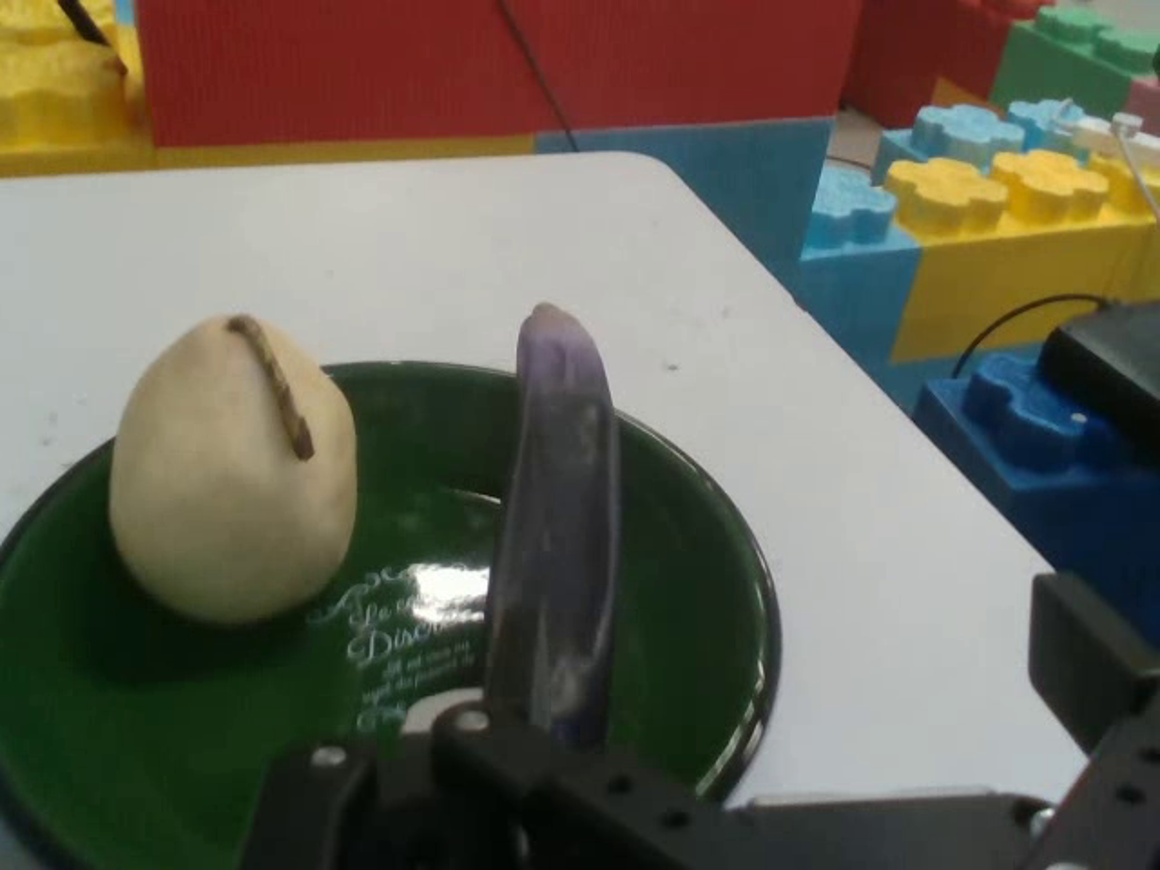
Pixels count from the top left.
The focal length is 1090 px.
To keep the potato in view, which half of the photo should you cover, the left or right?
Right
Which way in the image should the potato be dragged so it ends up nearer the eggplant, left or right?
Right
